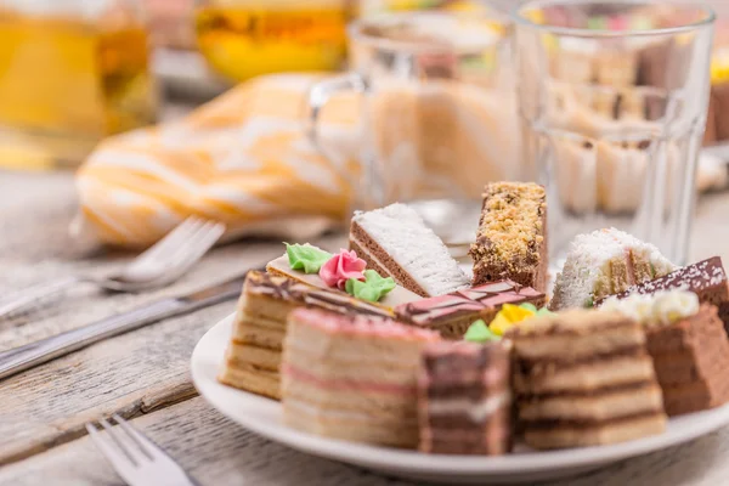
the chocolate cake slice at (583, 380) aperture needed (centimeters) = 4.6
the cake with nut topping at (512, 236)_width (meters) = 0.025
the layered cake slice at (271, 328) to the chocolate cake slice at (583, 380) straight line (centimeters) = 11.5
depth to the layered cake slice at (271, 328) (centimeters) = 55.3
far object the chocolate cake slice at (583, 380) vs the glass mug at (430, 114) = glass mug
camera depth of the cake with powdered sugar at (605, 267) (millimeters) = 586
